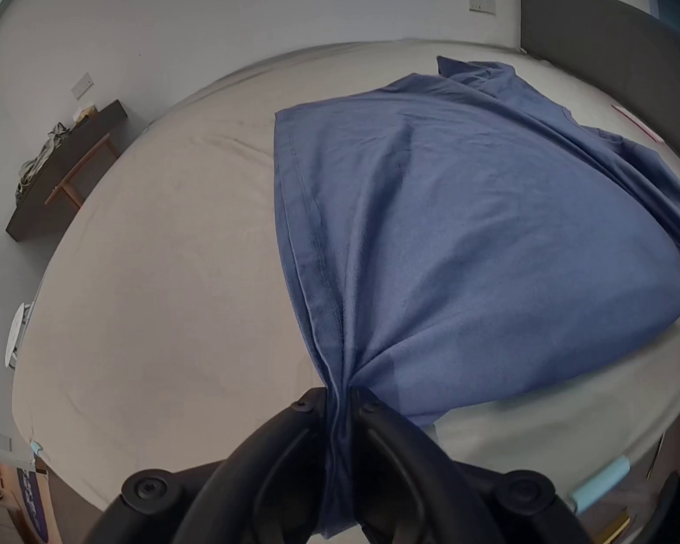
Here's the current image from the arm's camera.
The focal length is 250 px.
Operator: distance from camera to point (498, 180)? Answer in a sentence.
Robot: Along the camera's viewing axis, point (498, 180) is 190 mm out.
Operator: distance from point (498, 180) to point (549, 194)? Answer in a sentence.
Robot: The actual distance between point (498, 180) and point (549, 194) is close to 54 mm.
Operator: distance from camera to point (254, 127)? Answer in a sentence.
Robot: In camera coordinates, point (254, 127) has a depth of 356 mm.
